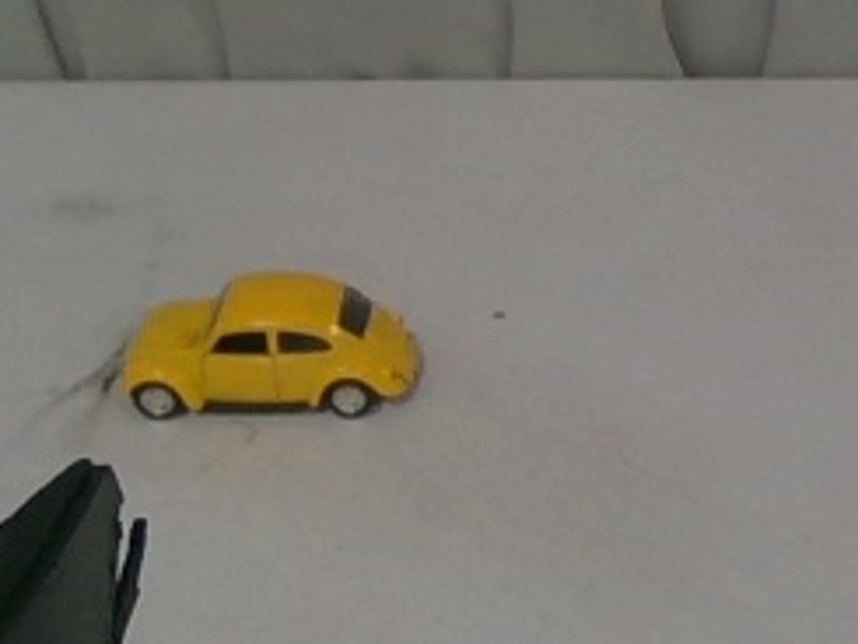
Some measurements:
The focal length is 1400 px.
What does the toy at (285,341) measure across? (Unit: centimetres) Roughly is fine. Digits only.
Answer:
4
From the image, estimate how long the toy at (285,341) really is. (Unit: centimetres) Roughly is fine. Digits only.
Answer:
10
